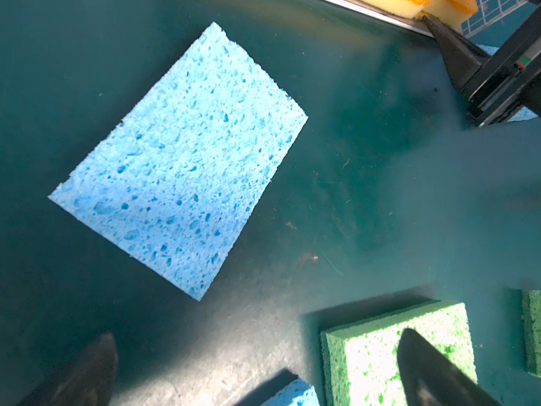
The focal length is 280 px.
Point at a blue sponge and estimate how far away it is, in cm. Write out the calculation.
Pixel: (181, 160)
Opposite edges: (122, 249), (277, 85)
Span in pixels = √((277 - 122)² + (249 - 85)²) = 226 px
Real span ≈ 11.7 cm
Depth = focal length · real span / span in pixels = 280 · 11.7 / 226 = 14.5 cm
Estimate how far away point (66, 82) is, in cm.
13.4
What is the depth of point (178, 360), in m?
0.135
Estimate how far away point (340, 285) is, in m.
0.183
